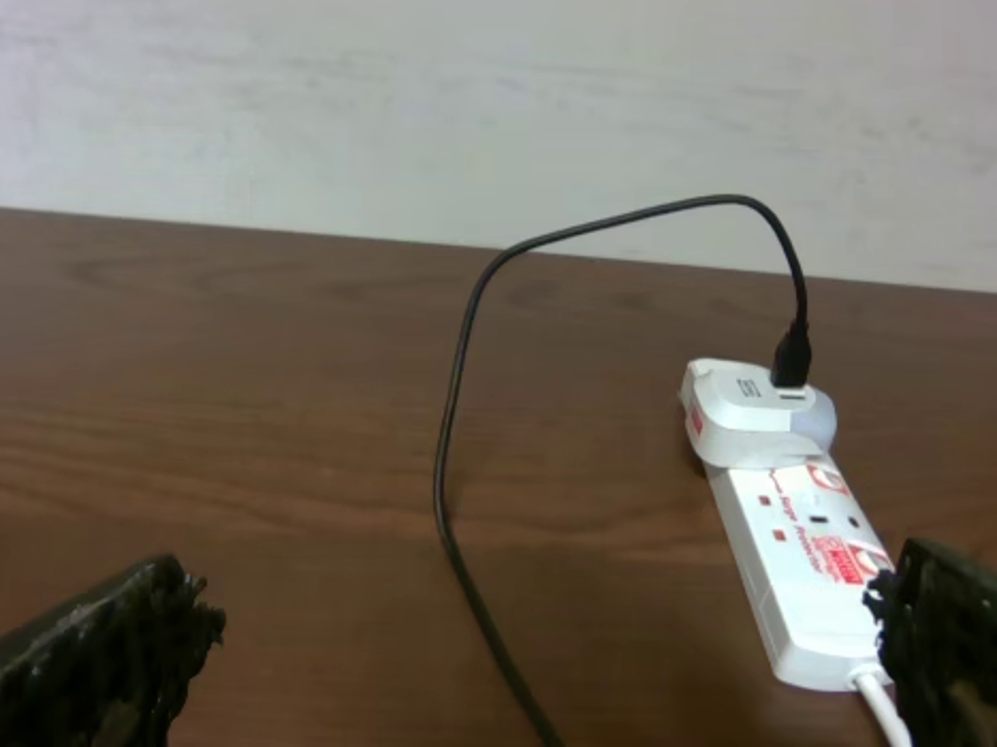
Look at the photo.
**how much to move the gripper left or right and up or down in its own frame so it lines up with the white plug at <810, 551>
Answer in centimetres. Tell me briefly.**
You'd move 12.3 cm right and 13.0 cm down.

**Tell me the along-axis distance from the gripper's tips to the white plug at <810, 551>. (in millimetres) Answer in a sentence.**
Along the tool axis, the white plug at <810, 551> sits beyond the tool tip by 169 mm.

